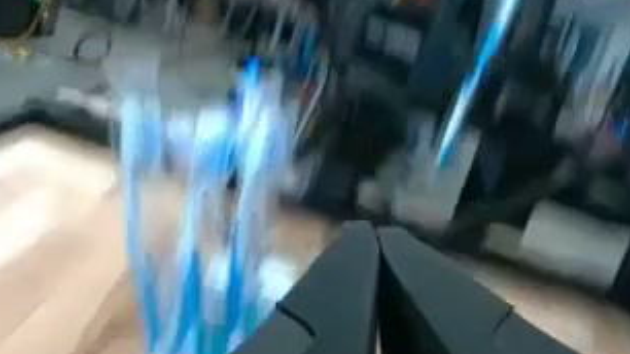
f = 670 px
**Checking: how far is the point at x=386, y=282 from my camera right now? I need it in centimetres. Round it. Leave out the unit.**
9

**From where this photo was taken, how far away is the point at x=250, y=348? I need it in centimetres. Round it. Leave out the unit.**
7

**Give me the depth of the point at x=351, y=186. I need it in centimetres. Round it. Leave out the unit.**
80

**Looking at this photo, what's the depth of the point at x=398, y=338? I need it in centimetres. Round it. Leave out the unit.**
9

